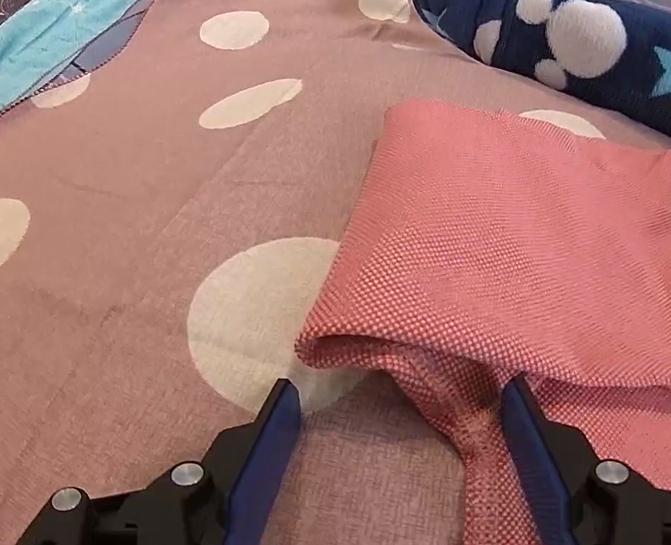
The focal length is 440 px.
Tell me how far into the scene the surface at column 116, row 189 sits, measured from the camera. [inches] 8.0 inches
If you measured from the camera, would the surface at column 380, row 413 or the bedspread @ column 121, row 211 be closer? the surface at column 380, row 413
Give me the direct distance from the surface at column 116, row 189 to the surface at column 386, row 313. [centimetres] 16.3 centimetres
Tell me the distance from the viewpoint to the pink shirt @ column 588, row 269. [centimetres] 13.8 centimetres
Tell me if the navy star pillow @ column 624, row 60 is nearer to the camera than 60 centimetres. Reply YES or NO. YES
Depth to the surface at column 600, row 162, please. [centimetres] 19.9 centimetres
